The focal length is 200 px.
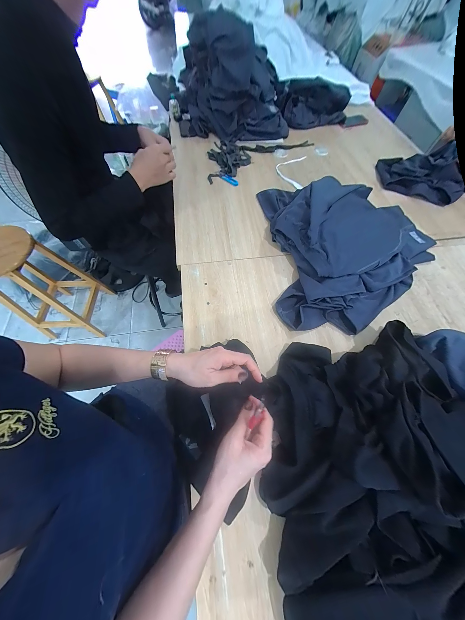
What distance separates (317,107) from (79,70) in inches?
39.94

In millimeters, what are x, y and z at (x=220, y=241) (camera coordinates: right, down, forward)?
(-39, -229, 668)

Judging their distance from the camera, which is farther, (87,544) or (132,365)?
(132,365)

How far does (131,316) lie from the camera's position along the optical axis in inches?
53.10

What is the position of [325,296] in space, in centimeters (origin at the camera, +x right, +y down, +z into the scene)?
(23.9, -3.4, 51.2)

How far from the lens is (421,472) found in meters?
0.272

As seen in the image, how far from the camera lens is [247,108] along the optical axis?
86.2cm

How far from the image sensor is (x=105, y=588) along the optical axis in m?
0.160

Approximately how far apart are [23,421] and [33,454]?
0.030 metres

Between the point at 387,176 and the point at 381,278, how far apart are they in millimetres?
556

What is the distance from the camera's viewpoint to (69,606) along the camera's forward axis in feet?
0.454

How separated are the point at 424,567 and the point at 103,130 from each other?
1.229m

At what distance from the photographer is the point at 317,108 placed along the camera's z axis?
3.201 feet

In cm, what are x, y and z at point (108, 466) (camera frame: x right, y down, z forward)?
(-13.1, 16.6, 21.1)

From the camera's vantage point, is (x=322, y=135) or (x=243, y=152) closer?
(x=243, y=152)

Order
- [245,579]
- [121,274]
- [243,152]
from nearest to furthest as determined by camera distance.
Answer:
[245,579], [243,152], [121,274]

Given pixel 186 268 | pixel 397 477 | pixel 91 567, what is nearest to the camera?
pixel 91 567

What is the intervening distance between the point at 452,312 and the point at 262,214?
0.649m

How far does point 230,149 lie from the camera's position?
88.3cm

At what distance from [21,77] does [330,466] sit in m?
1.268

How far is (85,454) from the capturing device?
19.3 centimetres

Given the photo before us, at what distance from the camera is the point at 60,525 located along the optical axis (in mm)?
155

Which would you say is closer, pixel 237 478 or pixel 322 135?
pixel 237 478
